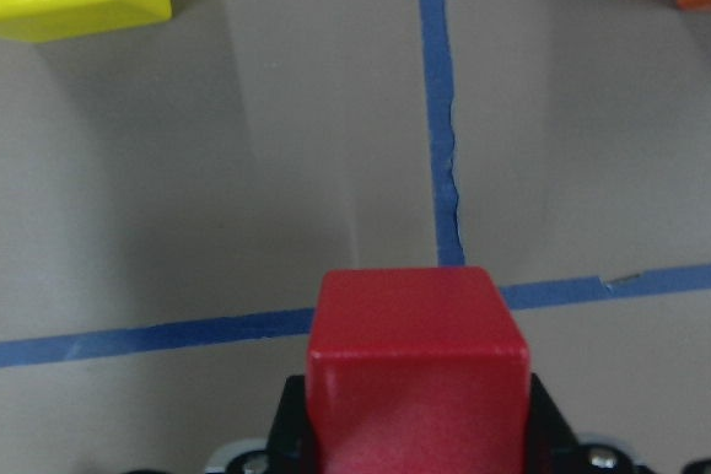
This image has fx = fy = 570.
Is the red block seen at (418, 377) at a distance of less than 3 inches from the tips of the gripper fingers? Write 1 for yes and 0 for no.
1

